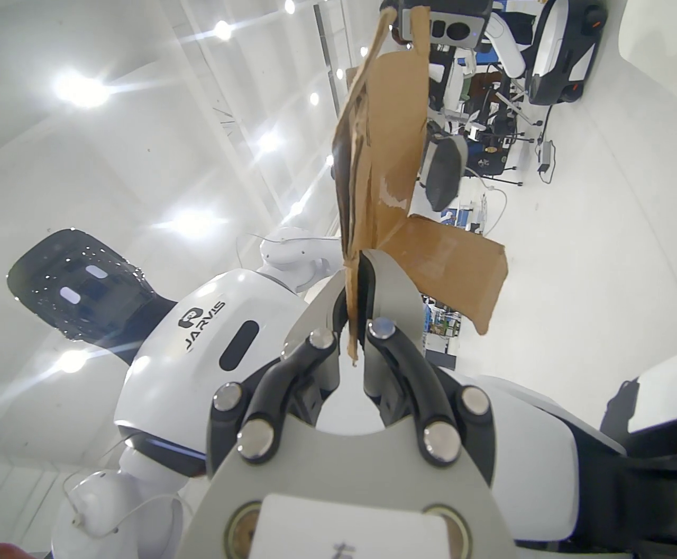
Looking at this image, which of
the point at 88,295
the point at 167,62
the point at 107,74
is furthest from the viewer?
the point at 167,62

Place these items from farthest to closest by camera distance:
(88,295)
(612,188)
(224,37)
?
(224,37)
(612,188)
(88,295)

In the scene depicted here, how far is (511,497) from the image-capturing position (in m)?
0.27

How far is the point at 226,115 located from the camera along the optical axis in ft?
13.07

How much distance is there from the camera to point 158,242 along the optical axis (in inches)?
135.62

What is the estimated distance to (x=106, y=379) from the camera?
3.06m

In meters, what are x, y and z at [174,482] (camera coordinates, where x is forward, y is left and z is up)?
(0.307, 0.232, -0.295)

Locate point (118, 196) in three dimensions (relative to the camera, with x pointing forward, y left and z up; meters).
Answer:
(2.921, 2.804, 0.811)

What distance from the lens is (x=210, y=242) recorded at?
13.589 feet

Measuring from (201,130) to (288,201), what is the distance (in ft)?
7.19

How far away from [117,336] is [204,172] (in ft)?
13.67

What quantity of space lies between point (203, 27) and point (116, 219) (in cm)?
292.3

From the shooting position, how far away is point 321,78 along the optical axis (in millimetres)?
5478

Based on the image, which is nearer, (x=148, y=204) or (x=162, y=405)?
(x=162, y=405)

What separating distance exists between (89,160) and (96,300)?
138.14 inches

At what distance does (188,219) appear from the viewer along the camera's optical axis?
148.19 inches

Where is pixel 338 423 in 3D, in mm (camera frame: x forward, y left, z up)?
(322, 9, -208)

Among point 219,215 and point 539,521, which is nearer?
point 539,521

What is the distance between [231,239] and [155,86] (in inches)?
92.51

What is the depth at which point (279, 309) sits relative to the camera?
0.39 metres

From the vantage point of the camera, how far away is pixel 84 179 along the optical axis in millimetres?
2582

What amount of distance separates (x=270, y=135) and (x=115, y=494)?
535.0 centimetres

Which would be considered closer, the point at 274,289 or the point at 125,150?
the point at 274,289
